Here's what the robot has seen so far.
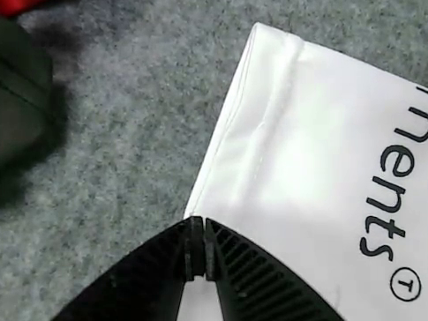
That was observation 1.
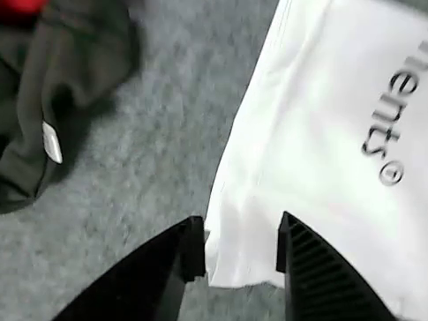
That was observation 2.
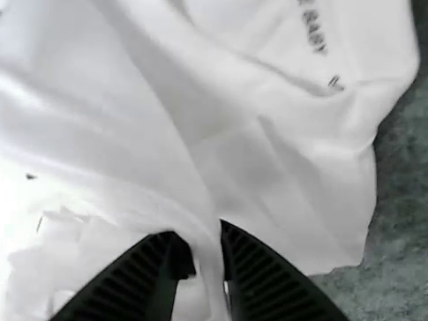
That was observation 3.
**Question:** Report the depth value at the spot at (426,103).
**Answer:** Around 0.139 metres.

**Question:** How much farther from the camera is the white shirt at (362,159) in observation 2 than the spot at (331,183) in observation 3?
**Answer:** 0.056 metres.

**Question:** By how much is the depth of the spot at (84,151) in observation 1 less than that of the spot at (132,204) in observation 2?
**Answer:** 0.066 metres.

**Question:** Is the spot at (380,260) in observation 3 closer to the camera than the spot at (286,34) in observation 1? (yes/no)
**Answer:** No.

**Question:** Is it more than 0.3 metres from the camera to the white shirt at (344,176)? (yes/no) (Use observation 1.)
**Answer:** No.

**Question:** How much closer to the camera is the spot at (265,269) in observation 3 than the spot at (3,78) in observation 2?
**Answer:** 0.051 metres.

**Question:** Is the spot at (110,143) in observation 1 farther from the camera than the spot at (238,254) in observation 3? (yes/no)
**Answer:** Yes.

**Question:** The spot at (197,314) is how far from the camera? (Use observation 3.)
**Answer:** Around 0.136 metres.

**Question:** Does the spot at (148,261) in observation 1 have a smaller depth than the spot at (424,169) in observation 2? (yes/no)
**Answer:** Yes.

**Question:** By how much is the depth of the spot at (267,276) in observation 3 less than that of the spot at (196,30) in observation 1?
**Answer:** 0.052 metres.

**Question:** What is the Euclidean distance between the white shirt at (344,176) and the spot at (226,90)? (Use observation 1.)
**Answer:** Around 0.053 metres.

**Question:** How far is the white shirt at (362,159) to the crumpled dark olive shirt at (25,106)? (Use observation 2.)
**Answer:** Around 0.153 metres.

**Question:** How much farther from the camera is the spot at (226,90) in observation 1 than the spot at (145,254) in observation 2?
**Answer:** 0.039 metres.

